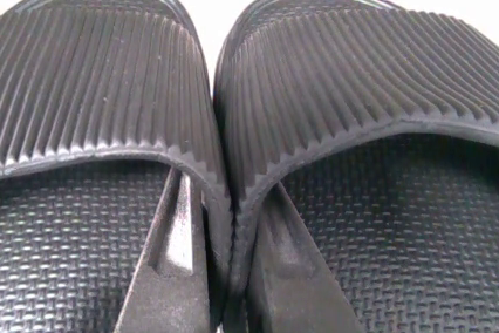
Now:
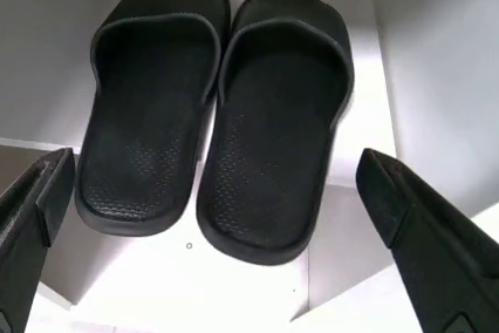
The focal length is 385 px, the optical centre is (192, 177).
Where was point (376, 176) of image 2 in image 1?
on the gripper
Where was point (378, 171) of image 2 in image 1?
on the gripper
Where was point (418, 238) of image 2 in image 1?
on the gripper
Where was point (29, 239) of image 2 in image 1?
on the gripper
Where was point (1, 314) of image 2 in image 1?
on the gripper
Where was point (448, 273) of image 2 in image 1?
on the gripper
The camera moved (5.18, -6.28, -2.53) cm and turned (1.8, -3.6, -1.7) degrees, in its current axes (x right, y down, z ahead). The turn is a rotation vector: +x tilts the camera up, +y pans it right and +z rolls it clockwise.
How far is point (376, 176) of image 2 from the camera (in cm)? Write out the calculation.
Same point in image 1: it moves with the camera, so can't triangulate
Depth ≈ 11.4 cm
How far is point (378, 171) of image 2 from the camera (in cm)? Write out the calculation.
Same point in image 1: it moves with the camera, so can't triangulate
Depth ≈ 11.3 cm
